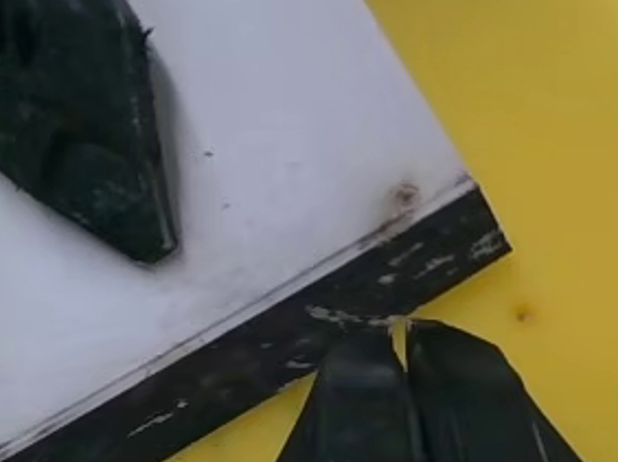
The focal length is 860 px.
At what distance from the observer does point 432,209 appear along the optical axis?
113 mm

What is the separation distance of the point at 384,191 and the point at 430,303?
0.054ft

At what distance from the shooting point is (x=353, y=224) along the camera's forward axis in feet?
0.371

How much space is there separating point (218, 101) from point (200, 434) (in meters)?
0.044

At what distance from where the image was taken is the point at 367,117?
0.382 feet

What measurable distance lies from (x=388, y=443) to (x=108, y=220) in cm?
5.2

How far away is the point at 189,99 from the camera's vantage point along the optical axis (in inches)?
4.58

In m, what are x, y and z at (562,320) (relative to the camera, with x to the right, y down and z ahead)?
(0.034, 0.012, 0.116)

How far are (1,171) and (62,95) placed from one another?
0.59 inches

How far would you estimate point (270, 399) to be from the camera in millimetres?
112

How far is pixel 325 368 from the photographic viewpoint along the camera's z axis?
8.3 centimetres

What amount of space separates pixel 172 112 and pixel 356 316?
0.037 m

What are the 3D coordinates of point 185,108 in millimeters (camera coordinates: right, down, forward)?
(-17, -16, 116)

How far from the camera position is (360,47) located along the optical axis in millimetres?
118

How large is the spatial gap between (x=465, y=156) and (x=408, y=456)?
6.9 cm

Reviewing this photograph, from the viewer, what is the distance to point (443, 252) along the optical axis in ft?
0.372

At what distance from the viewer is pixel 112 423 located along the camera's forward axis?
0.353 feet

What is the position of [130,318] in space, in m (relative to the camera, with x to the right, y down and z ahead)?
(-0.023, 0.011, 0.111)
